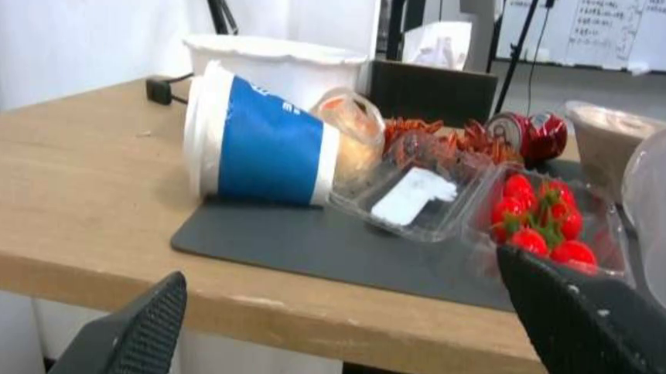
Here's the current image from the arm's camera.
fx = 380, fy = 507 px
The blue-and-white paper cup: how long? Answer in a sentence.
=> From one end to the other, the blue-and-white paper cup is roughly 12.1 centimeters.
